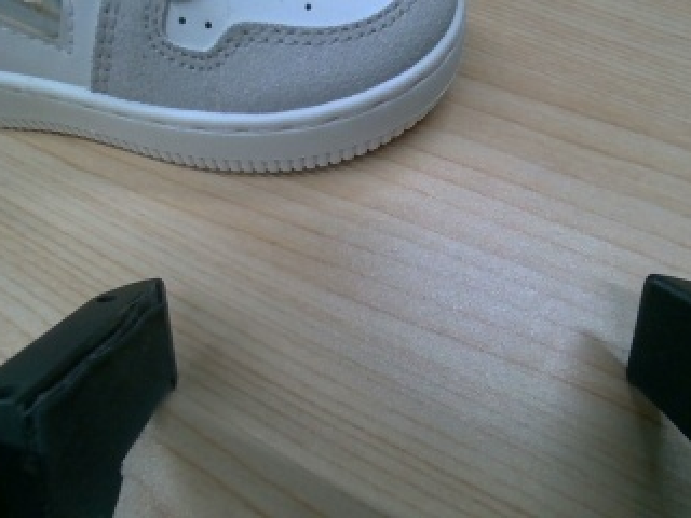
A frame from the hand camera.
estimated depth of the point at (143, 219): 116 millimetres.
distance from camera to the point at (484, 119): 128 millimetres.
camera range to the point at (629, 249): 109 millimetres.
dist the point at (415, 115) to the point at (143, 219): 72 millimetres.
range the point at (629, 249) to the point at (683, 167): 32 millimetres.
